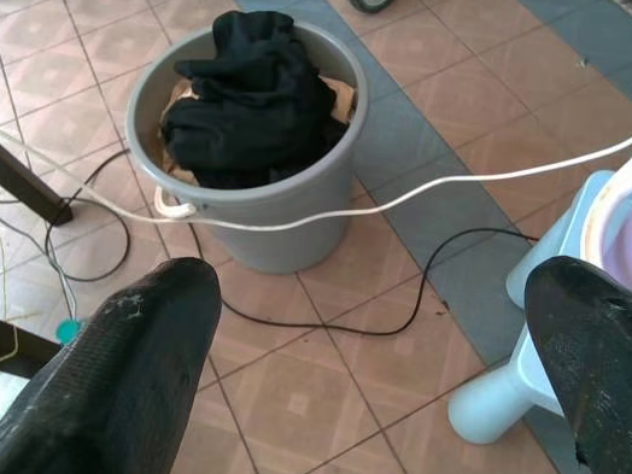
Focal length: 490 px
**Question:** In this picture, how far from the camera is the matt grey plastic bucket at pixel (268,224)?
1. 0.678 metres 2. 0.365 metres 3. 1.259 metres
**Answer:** 1

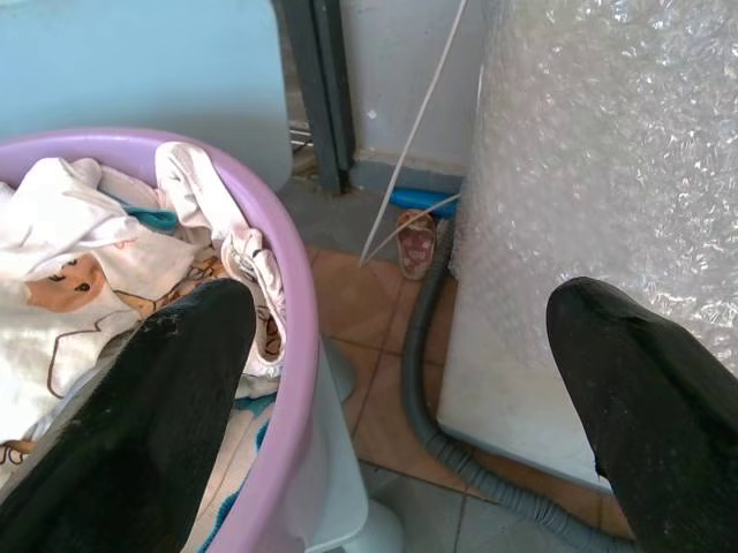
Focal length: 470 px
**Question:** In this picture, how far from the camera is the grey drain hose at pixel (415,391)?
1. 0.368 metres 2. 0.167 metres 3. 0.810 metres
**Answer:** 3

